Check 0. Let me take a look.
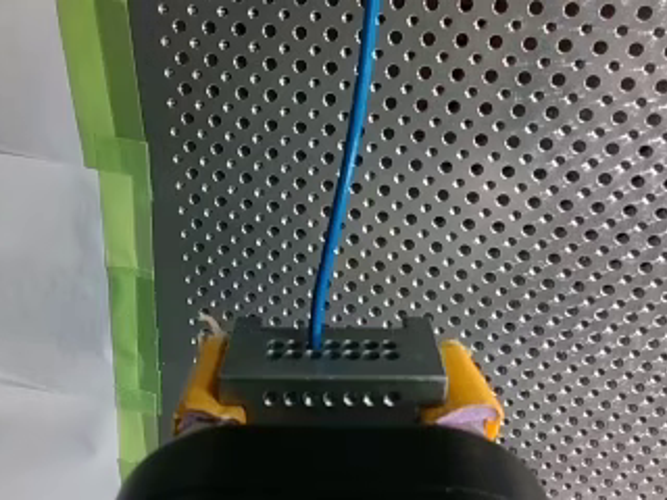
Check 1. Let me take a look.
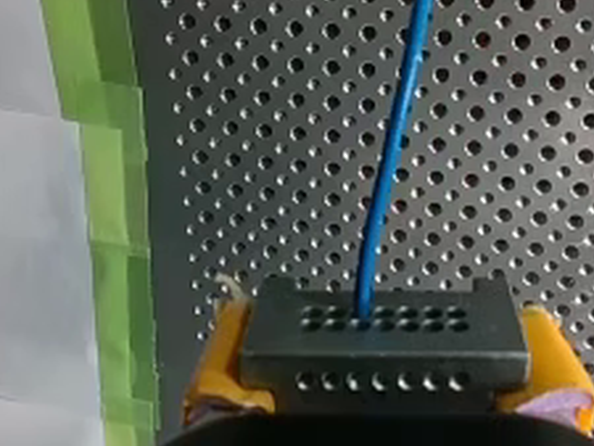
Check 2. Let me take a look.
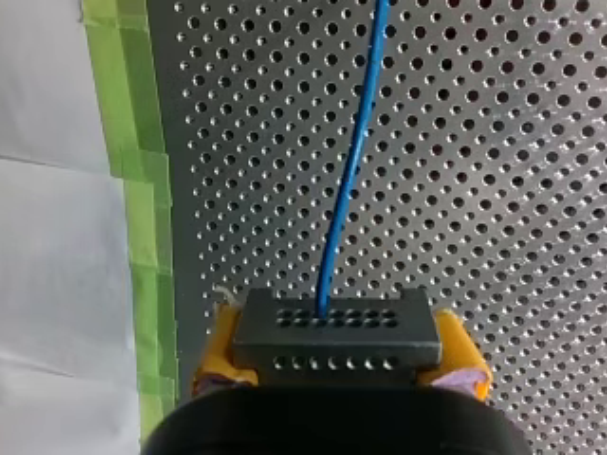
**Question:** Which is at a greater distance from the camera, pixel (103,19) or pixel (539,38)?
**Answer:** Pixel (103,19)

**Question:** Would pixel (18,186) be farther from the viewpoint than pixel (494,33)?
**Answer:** Yes

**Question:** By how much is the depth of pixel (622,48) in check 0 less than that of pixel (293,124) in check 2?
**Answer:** 58 millimetres

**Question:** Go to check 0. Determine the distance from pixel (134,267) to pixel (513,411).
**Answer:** 326 millimetres

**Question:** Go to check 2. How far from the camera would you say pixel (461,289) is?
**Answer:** 461 millimetres

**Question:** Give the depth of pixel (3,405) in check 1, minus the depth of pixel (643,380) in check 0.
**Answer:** 161 millimetres

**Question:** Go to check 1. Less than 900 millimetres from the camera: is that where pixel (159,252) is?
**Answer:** Yes

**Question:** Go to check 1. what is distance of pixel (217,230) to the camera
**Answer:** 499 millimetres

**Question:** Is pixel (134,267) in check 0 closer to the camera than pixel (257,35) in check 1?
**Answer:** No

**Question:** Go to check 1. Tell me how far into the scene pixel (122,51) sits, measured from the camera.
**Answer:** 459 millimetres

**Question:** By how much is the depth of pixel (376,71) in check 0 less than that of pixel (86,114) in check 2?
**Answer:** 64 millimetres

